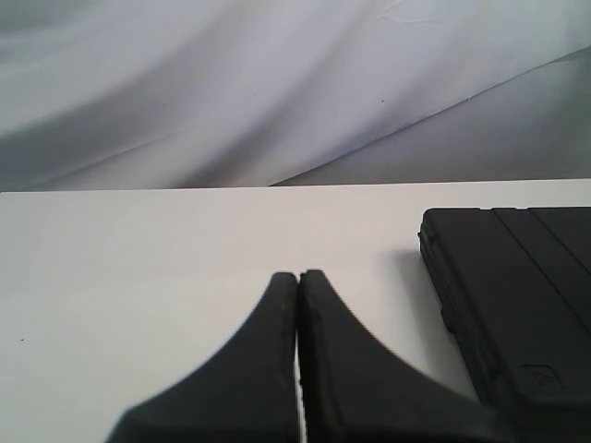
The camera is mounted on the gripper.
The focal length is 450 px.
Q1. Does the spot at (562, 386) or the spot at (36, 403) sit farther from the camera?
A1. The spot at (36, 403) is further.

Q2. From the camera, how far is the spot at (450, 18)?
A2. Close to 874mm.

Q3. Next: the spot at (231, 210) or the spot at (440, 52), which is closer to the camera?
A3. The spot at (231, 210), I think.

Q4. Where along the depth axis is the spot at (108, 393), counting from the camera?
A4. 361mm from the camera.

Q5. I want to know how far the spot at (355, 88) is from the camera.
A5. It's about 915mm away.

